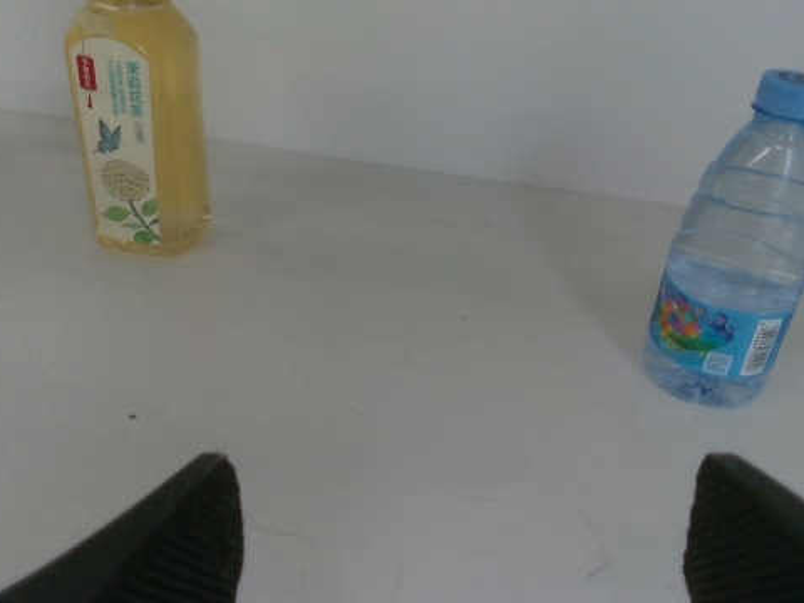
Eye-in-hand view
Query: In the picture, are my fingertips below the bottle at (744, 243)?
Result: Yes.
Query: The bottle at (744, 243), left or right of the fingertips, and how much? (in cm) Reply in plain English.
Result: To be in line with the bottle at (744, 243), the fingertips should slide 13.9 centimetres right.
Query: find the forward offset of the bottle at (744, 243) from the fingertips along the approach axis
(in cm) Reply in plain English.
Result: The forward distance from the fingertips along the approach axis to the bottle at (744, 243) is 24.2 centimetres.
